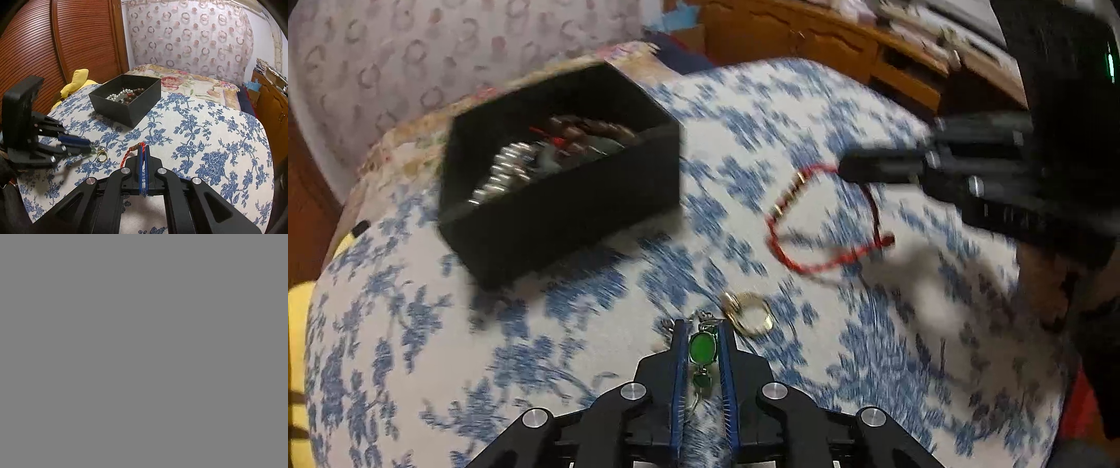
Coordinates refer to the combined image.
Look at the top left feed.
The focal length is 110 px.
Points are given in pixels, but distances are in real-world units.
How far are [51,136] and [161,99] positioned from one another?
10.55 inches

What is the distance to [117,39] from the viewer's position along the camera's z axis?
40.59 inches

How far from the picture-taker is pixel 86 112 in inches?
11.02

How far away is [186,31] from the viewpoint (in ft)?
4.188

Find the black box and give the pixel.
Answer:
[126,101]

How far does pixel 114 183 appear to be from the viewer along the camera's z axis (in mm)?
64

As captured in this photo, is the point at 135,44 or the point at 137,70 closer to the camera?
the point at 137,70

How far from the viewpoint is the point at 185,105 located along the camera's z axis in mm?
257

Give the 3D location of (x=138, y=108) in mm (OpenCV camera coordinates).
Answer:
(-9, -25, 208)

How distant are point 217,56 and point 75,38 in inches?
78.09

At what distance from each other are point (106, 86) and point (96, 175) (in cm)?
22.0

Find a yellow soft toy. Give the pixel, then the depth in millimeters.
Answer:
[75, 84], 581 millimeters

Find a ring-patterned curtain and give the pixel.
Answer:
[189, 36]

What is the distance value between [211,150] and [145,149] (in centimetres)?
12.5

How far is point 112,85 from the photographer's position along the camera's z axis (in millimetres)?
290

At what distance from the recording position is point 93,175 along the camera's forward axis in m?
0.149

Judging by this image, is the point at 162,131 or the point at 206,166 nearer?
the point at 206,166

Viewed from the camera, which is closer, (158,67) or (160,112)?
(160,112)

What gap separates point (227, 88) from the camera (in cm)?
86.2

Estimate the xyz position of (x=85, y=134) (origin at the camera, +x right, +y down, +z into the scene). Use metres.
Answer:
(-0.127, 0.029, 0.219)

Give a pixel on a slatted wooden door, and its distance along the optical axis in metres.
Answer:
(63, 45), 0.547 metres

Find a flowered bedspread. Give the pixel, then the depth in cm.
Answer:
(189, 84), 96.4 cm
